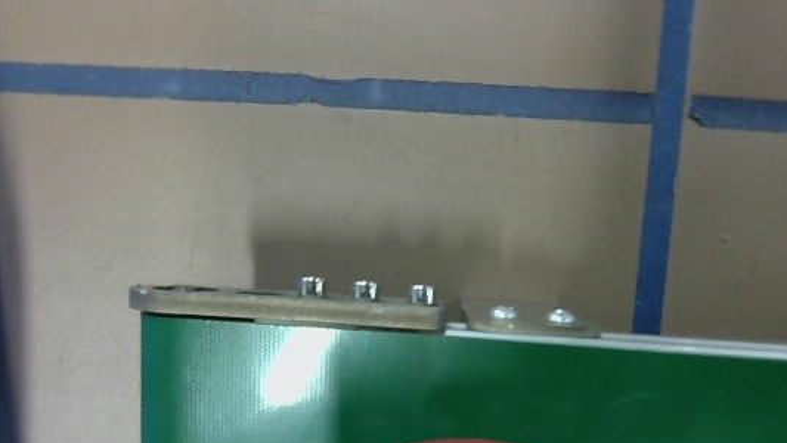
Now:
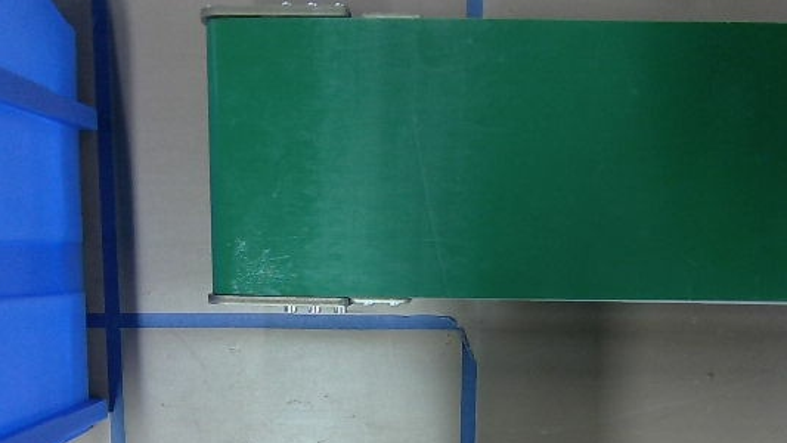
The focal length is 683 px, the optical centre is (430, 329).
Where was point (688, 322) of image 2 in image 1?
out of view
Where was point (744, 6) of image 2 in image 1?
out of view
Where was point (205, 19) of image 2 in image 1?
[140, 313]
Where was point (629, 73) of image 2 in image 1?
out of view
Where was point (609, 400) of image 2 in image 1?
out of view
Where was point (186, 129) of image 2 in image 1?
[120, 406]
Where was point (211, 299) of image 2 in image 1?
out of view
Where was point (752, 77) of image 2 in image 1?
out of view
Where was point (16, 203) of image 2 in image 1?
out of view
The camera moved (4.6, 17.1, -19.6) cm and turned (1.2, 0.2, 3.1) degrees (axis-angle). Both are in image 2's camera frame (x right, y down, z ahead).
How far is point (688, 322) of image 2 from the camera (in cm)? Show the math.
Same point in image 1: out of view, so can't triangulate
Estimated depth ≈ 45.3 cm
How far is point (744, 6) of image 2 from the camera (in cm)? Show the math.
Same point in image 1: out of view, so can't triangulate
Estimated depth ≈ 42.8 cm
